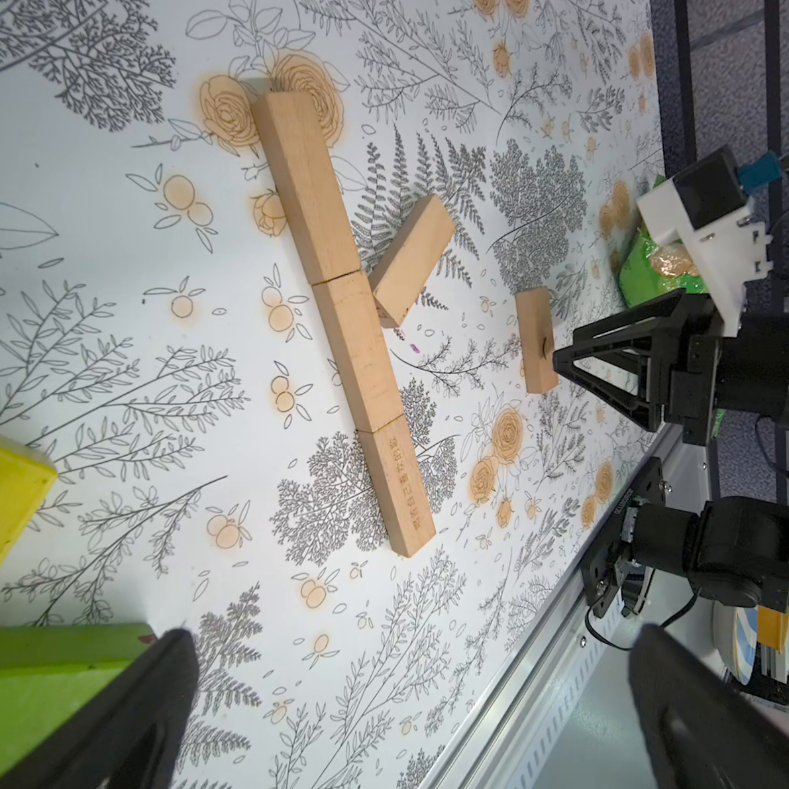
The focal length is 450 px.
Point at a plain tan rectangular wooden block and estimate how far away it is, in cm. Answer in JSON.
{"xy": [402, 271], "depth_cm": 24.1}
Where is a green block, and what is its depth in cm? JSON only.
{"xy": [13, 677], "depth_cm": 12.7}
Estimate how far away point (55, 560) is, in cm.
15.6
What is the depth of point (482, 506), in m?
0.321
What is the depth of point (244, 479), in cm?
20.1
